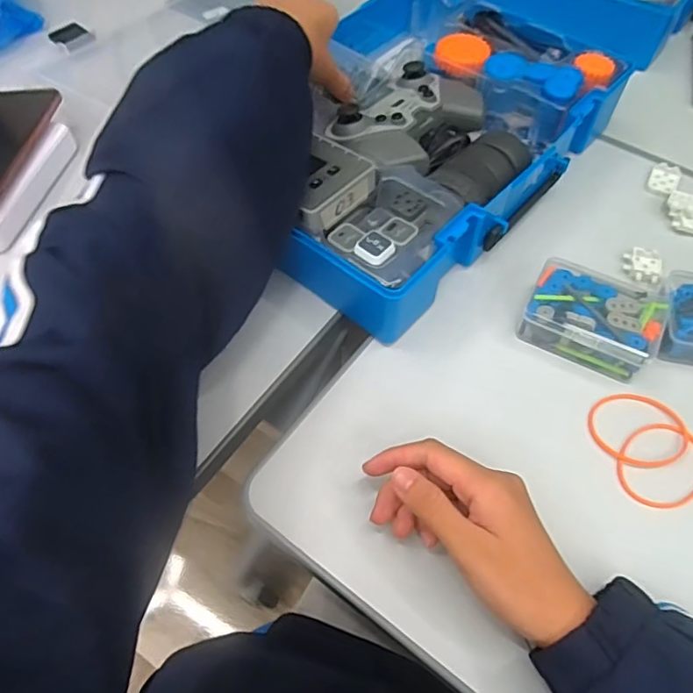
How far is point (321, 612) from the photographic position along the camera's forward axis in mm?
473

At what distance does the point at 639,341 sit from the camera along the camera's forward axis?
0.393m

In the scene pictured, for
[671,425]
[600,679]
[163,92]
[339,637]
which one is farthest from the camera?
[339,637]

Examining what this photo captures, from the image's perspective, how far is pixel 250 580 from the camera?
2.816 ft

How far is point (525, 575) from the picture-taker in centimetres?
28.6

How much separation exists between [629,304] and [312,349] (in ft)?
0.782

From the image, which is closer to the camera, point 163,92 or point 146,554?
point 146,554

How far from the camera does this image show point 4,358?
0.223 metres

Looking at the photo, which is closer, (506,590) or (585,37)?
(506,590)

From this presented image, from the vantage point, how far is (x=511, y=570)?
28.7cm

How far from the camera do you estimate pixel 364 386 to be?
41.2cm

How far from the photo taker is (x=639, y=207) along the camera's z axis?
0.505 m

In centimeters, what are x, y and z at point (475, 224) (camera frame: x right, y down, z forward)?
(9.8, -9.3, 42.0)

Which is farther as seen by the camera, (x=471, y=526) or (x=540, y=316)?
(x=540, y=316)

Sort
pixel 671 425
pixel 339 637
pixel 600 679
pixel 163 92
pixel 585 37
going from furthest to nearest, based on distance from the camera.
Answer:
pixel 585 37, pixel 339 637, pixel 671 425, pixel 163 92, pixel 600 679

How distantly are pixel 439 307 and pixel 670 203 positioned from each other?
0.749 feet

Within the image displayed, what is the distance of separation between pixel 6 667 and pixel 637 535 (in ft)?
1.134

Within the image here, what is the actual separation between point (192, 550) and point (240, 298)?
68.7 centimetres

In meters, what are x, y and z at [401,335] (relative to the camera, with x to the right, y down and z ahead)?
(0.043, -0.009, 0.432)

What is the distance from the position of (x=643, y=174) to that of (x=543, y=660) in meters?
0.436

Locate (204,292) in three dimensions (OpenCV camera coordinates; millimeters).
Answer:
(-80, -31, 313)

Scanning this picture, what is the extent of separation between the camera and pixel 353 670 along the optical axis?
0.416m

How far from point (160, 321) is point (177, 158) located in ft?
0.314
